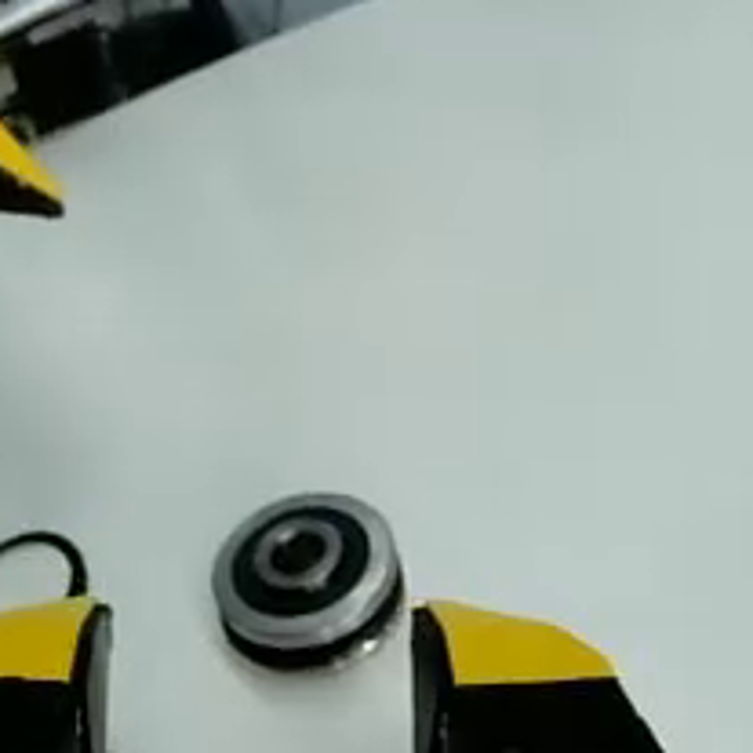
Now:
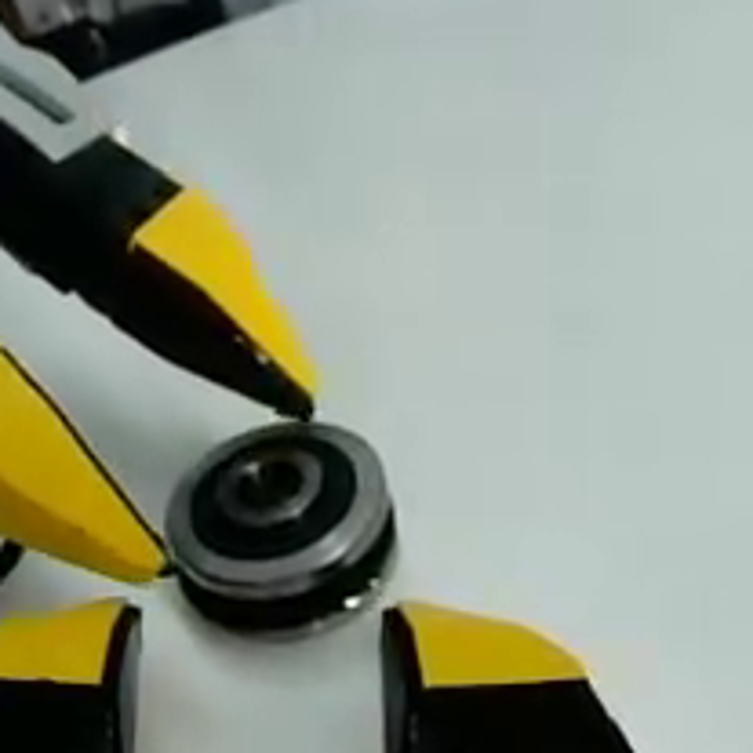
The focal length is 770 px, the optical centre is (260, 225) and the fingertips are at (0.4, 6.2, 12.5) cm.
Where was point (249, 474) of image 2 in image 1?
[280, 543]
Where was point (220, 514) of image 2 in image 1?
[256, 577]
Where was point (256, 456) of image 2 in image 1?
[286, 525]
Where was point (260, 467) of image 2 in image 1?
[289, 536]
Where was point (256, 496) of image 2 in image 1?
[286, 563]
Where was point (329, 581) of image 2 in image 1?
[350, 631]
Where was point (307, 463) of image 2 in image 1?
[329, 533]
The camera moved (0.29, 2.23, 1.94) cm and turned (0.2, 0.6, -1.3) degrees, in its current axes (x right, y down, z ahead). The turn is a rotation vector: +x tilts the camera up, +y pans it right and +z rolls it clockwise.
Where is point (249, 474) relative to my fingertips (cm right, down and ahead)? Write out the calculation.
Match in image 1: (280, 543)
Lens distortion: too large to triangulate
Depth ≈ 13.9 cm
Right of the camera ≈ -0.2 cm
Down from the camera ≈ 4.7 cm
From the fingertips = (right, down, depth) - fingertips = (-0.2, 4.7, 13.9) - (0.4, 6.2, 12.5) = (-0.6, -1.5, 1.4) cm
Would the fingertips close on that exact spot? maybe
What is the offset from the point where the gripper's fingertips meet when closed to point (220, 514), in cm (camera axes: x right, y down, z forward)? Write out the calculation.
Match in image 1: (256, 577)
Lens distortion: too large to triangulate
Depth ≈ 13.2 cm
Right of the camera ≈ -0.7 cm
Down from the camera ≈ 5.2 cm
From the fingertips = (right, down, depth) - fingertips = (-0.7, 5.2, 13.2) - (0.4, 6.2, 12.5) = (-1.1, -1.0, 0.7) cm
Would the fingertips close on that exact spot? maybe
